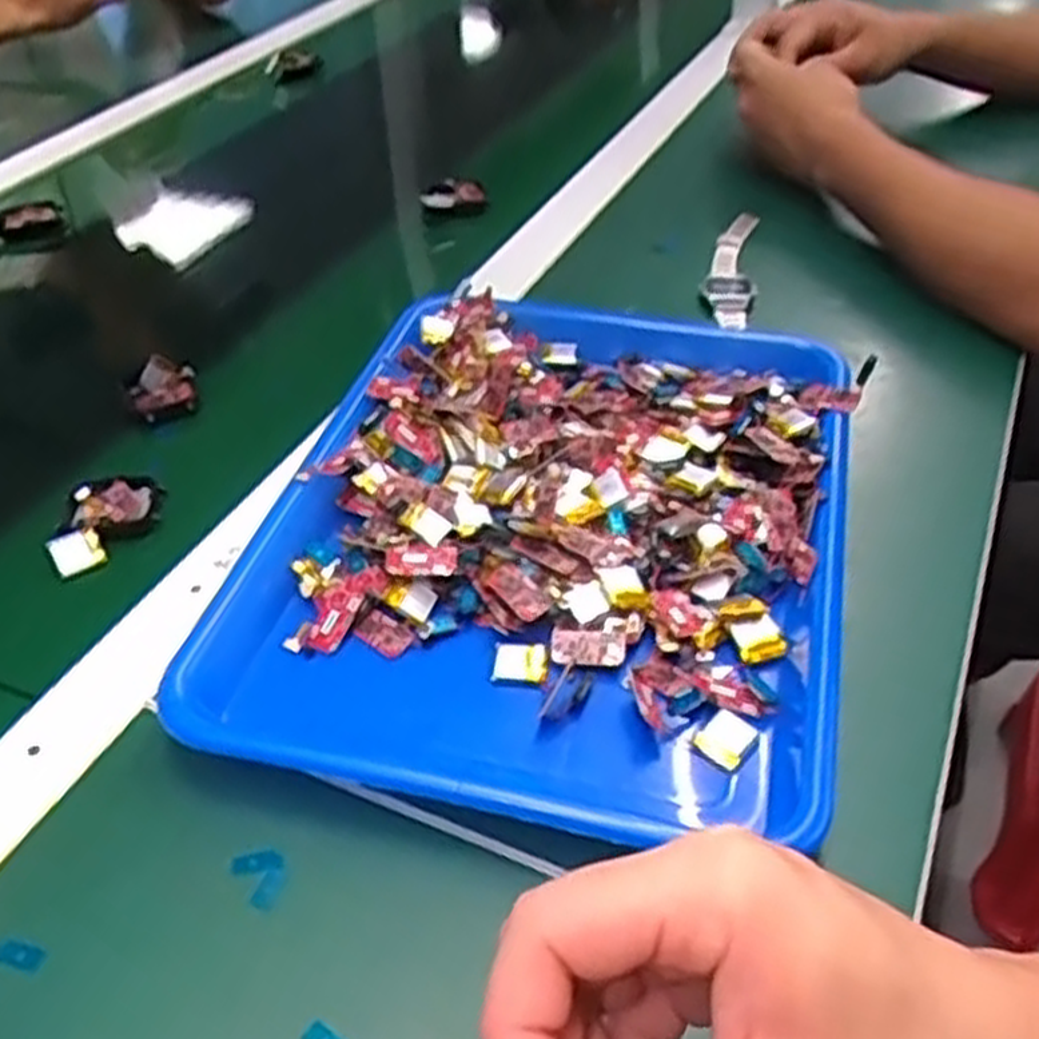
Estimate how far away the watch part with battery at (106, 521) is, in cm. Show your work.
Endpoints: (49, 558), (154, 480)
True size ≈ 6.4 cm
Apparent size = √((154 − 49)² + (558 − 480)²) = 131 px
Focal length ≈ 1060 px
Distance = focal length × true size / apparent size = 1060 × 6.4 / 131 = 51.8 cm
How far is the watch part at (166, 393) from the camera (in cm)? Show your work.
Endpoints: (125, 391), (198, 390)
True size ≈ 4.2 cm
Apparent size = √((198 − 125)² + (391 − 390)²) = 73 px
Distance = focal length × true size / apparent size = 1060 × 4.2 / 73 = 61.0 cm
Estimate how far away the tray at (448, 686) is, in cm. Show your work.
Endpoints: (155, 695), (838, 691)
True size ≈ 31.9 cm
Apparent size = √((838 − 155)² + (695 − 691)²) = 683 px
Distance = focal length × true size / apparent size = 1060 × 31.9 / 683 = 49.5 cm
